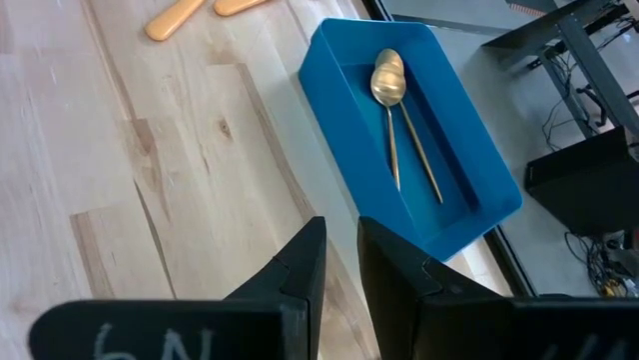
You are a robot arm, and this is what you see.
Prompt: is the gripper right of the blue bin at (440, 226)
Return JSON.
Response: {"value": false}

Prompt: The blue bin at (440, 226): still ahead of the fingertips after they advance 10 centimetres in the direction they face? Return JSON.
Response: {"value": true}

